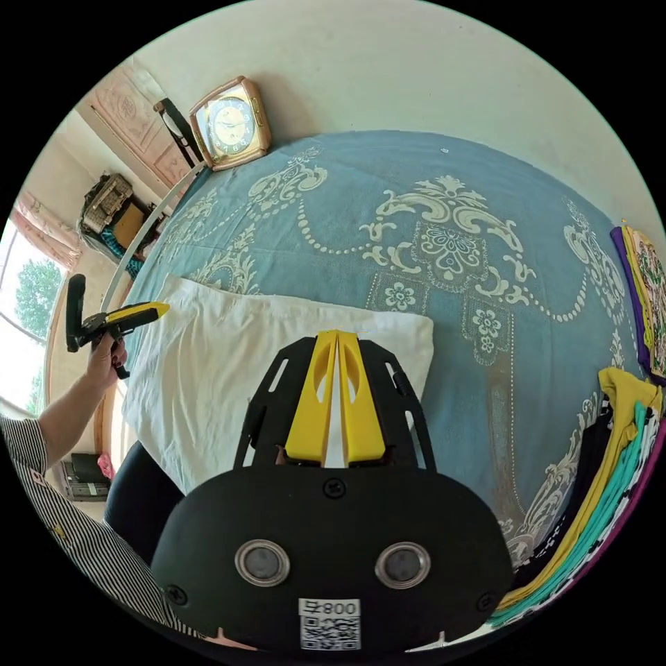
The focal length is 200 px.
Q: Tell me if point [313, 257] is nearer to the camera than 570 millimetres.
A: yes
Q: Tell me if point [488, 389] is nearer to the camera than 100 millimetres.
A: no
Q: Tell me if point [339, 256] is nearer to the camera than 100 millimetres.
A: no
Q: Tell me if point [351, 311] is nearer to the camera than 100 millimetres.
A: no
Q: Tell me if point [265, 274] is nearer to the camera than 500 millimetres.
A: yes
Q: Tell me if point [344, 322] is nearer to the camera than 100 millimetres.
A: no
